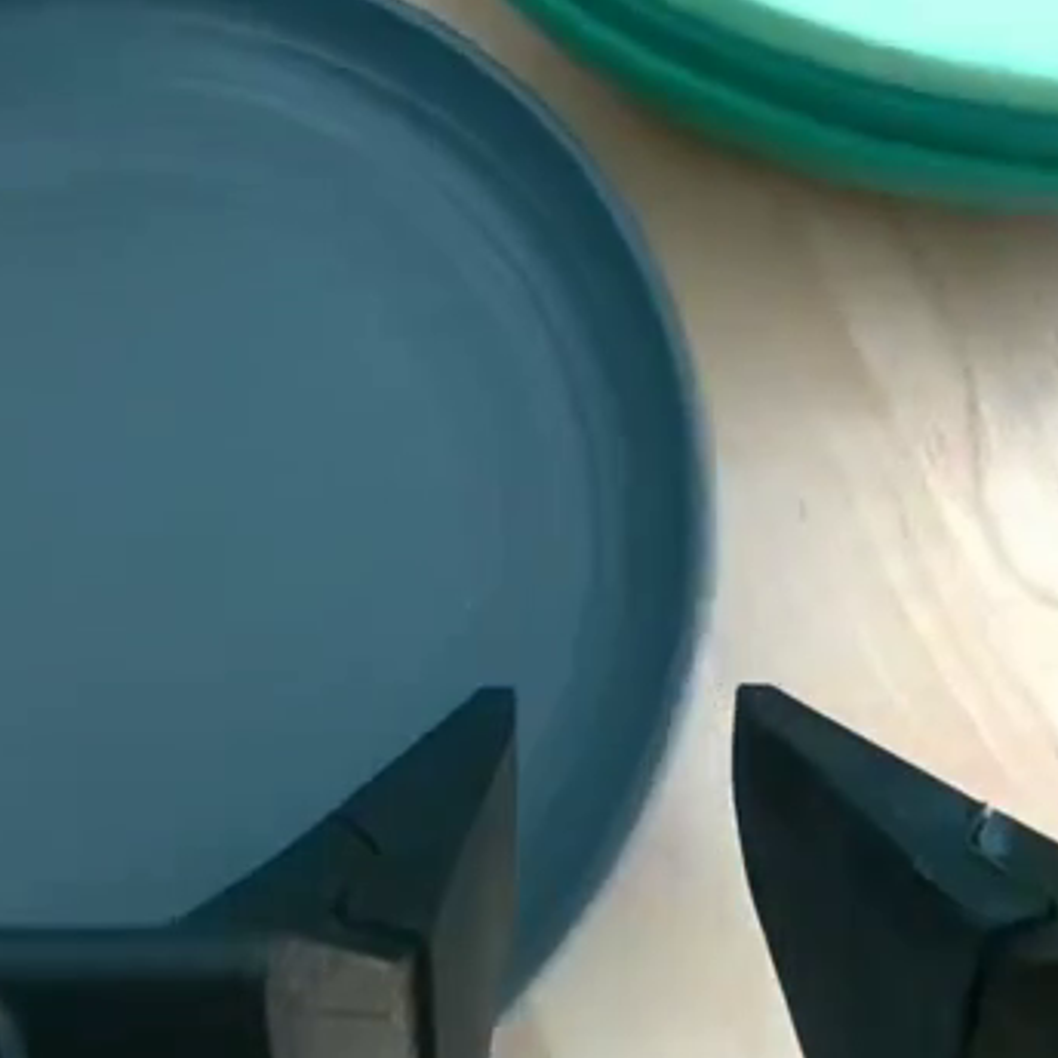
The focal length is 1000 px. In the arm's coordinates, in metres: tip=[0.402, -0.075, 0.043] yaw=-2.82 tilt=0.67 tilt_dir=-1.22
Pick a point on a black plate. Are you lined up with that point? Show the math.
Black plate: at (121, 435)
Spot straight below the gripper: (598, 766)
Offset right in the image ≈ -0.081 m
Offset up in the image ≈ 0.055 m
Image right, in the arm's axes = (cos(yaw), sin(yaw)) = (cos(-2.82), sin(-2.82)) = (-0.949, -0.316)
Image up, in the arm's axes = (-sin(yaw), cos(yaw)) = (0.316, -0.949)
Move = offset right · image right + offset up · image up = -0.081 · (-0.949, -0.316) + 0.055 · (0.316, -0.949) = (0.094, -0.027) m
Target = tip + move = (0.402, -0.075) + (0.094, -0.027) = (0.496, -0.102) m
Length of the move = √(0.094² + (-0.027)²) = 0.098 m
Lined up (within 0.02 m)? 0.098 ≥ 0.02, so no
